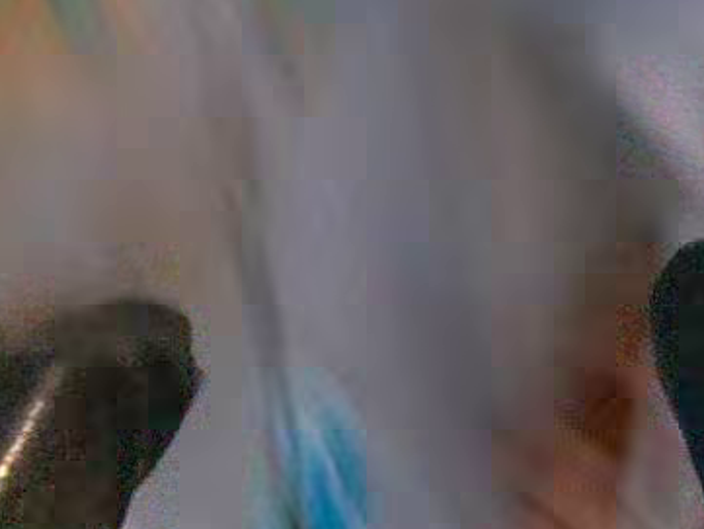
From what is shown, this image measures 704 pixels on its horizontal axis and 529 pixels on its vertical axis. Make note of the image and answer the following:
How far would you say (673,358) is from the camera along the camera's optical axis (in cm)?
9.3

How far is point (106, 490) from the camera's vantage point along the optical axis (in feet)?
0.257

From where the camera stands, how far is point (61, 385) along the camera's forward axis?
0.251 ft

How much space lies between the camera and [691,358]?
8.9 cm

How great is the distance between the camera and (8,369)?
0.238ft

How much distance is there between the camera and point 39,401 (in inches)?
2.94

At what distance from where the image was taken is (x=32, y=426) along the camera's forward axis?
73 millimetres

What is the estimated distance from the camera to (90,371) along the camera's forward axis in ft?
0.258

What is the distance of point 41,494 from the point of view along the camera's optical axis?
0.231ft

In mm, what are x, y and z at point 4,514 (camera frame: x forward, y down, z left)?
(66, 21, 29)
